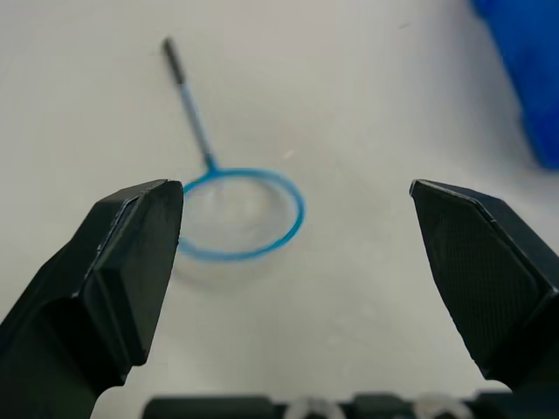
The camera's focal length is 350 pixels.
[request] does the spot at (519,228) sit further than 0.1m away from the lens
Reply YES or NO.
[reply] NO
[request] How far off is the spot at (434,260) from whoever took this picture? In metres, please. Just the number.
[reply] 0.087
[request] Tell me how far into the scene the spot at (495,239) sits, measured from the camera. In metres, please. Just the number.
[reply] 0.064
[request] What distance is the spot at (134,319) from the camera at? In metres, please. Just the number.
[reply] 0.064
[request] From this vantage point, how far off is the spot at (143,340)? In metres, please. Just the number.
[reply] 0.067
[request] In this picture, how far from the camera is the spot at (519,229)? In metres, please. Just the number.
[reply] 0.064
[request] Find the distance between the spot at (513,271) and the camera. In metres, please. Just the number.
[reply] 0.060
